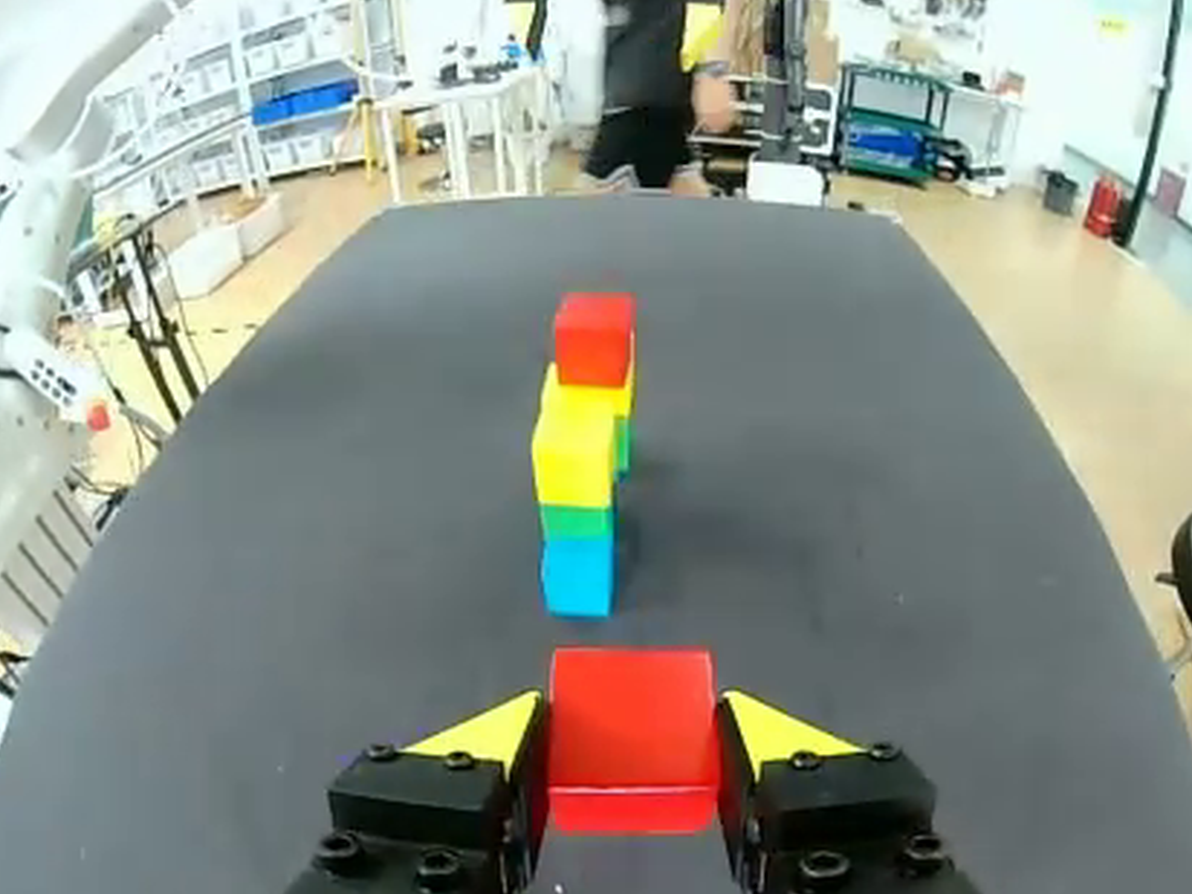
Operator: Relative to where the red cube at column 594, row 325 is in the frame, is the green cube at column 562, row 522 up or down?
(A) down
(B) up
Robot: A
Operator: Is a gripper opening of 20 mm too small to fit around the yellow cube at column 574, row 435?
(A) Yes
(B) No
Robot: A
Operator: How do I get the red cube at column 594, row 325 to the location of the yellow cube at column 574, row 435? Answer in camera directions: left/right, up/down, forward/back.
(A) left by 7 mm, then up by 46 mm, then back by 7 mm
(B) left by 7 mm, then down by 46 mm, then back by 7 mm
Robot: B
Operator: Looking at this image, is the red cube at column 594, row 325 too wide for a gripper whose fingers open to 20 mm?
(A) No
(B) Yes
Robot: B
